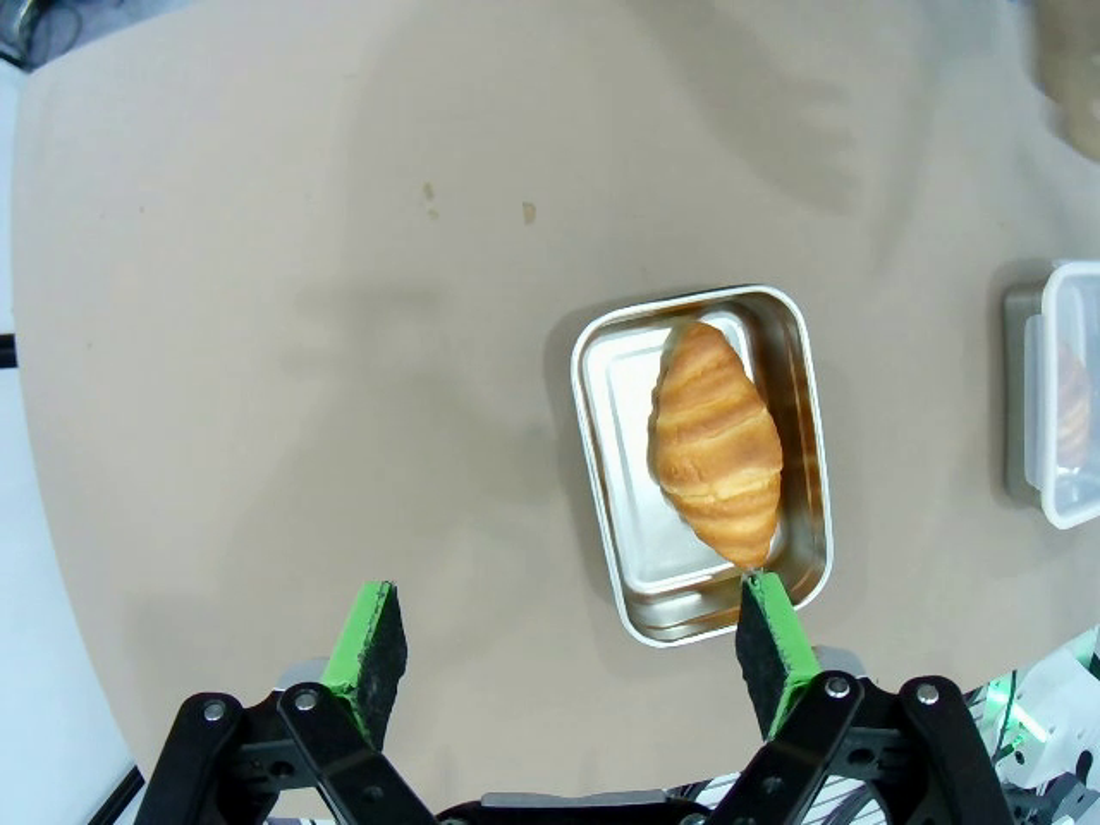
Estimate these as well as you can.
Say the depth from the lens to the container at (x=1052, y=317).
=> 31.0 cm
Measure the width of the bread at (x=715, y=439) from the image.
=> 6.9 cm
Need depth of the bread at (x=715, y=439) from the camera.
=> 32.1 cm
